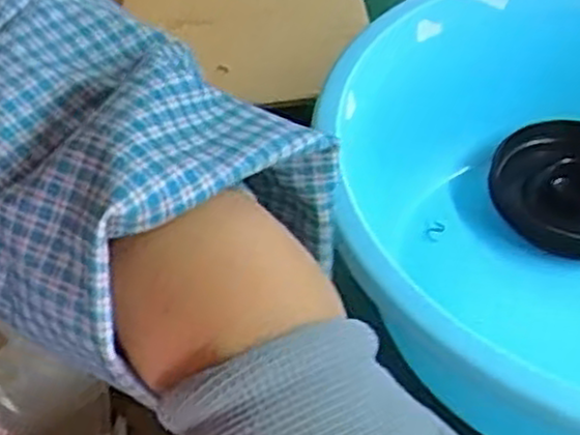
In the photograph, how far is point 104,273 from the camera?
0.685 ft

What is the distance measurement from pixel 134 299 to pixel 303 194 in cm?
7.8

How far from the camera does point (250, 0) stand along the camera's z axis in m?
0.957

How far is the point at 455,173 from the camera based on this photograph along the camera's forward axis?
0.620m

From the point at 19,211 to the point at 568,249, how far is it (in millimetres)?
457

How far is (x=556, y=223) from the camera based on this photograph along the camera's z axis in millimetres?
603

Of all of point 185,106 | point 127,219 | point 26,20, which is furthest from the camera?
point 26,20

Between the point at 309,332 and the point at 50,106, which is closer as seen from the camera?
the point at 309,332

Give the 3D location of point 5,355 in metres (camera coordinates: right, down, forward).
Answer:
(-0.185, 0.090, 0.540)

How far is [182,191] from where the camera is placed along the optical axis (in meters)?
0.220

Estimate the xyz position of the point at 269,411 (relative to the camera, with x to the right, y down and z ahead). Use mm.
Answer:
(-5, 47, 198)

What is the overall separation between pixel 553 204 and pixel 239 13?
20.83 inches

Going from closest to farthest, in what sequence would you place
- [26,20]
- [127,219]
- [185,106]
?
[127,219]
[185,106]
[26,20]

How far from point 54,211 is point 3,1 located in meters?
0.088

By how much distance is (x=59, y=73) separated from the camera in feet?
0.849

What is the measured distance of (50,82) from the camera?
0.834 ft

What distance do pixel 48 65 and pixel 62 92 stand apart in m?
0.012

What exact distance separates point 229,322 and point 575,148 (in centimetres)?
48.0

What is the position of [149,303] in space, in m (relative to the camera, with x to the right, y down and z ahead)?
(-0.038, 0.023, 0.222)

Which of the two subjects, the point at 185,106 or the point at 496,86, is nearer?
the point at 185,106

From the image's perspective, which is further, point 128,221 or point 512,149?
point 512,149

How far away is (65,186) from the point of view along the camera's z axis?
224mm

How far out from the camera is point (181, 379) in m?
0.213
